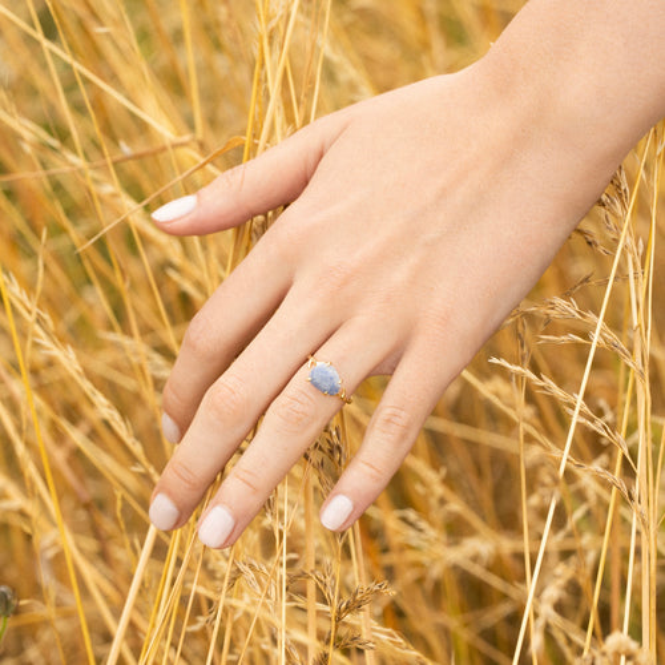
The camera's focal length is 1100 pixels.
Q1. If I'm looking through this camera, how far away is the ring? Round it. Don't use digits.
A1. thirty-five centimetres

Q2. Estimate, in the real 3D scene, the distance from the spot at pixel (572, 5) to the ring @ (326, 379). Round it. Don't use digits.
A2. fourteen centimetres

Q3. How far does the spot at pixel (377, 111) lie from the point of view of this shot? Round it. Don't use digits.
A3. thirty-seven centimetres

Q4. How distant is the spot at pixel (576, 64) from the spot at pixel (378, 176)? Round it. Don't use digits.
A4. seven centimetres

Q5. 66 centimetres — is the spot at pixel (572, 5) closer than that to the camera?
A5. yep

